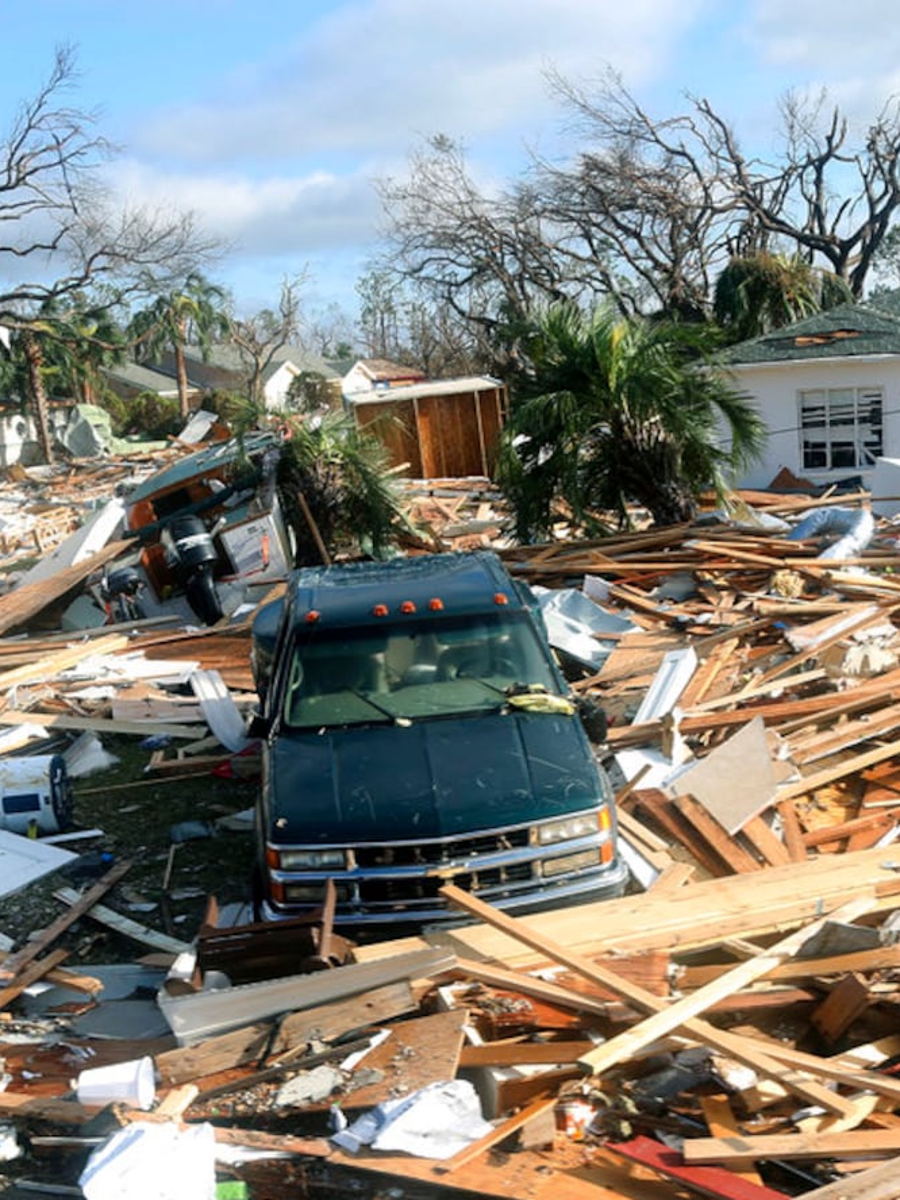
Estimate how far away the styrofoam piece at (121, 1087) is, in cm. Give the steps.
Edge pixels: (75, 1079), (156, 1083)
True size: about 33.3 cm
Size in pixels = sqrt((156 - 75)^2 + (1083 - 1079)^2) = 81 px
Focal length: about 1410 px
Depth = focal length * true size / size in pixels = 1410 * 33.3 / 81 = 579.7 cm
